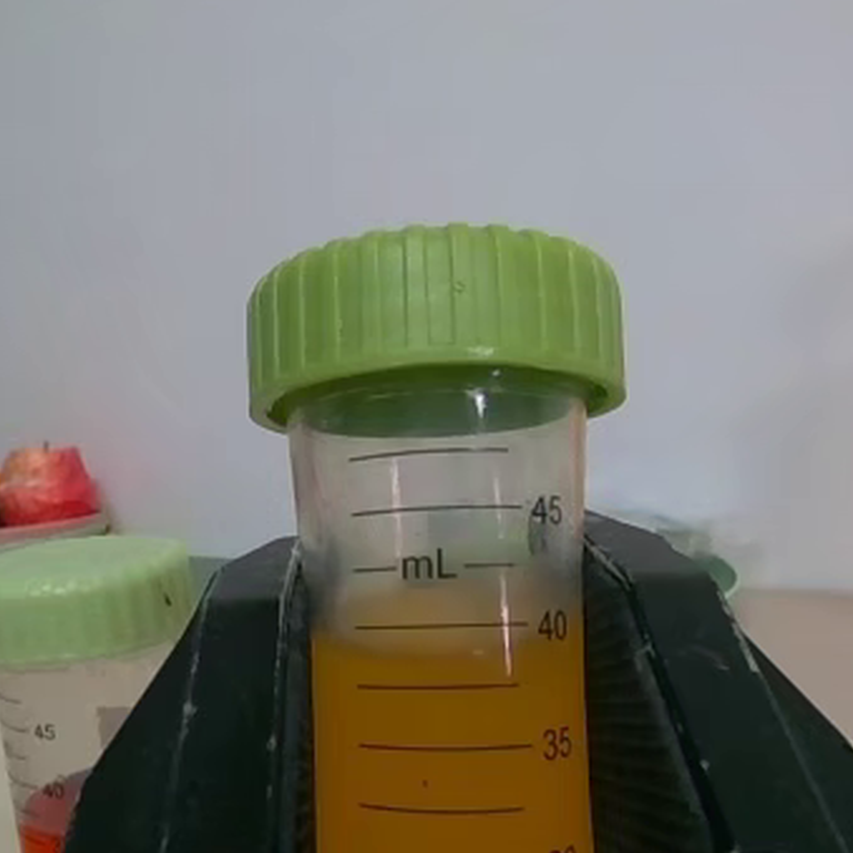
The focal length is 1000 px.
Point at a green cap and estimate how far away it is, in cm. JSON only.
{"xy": [423, 295], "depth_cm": 7.7}
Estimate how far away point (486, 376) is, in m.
0.079
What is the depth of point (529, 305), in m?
0.078
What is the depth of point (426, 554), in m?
0.081
